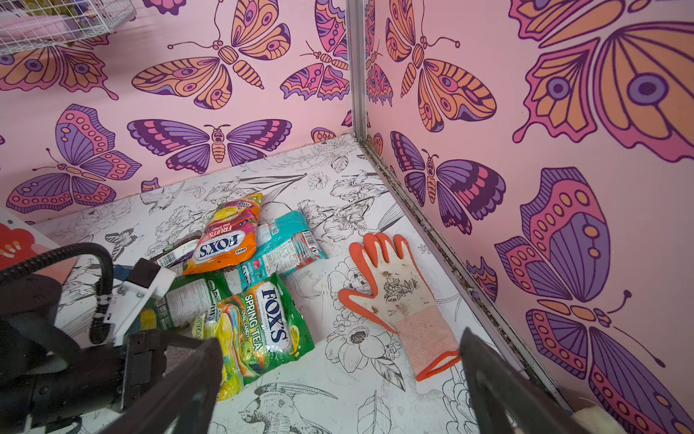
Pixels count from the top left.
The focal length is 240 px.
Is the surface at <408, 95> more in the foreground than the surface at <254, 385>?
no
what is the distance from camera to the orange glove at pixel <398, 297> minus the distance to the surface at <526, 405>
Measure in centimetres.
30.4cm
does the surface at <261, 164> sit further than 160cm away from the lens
no
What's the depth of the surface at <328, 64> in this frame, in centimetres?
63.4cm
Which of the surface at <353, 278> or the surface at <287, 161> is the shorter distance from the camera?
the surface at <353, 278>
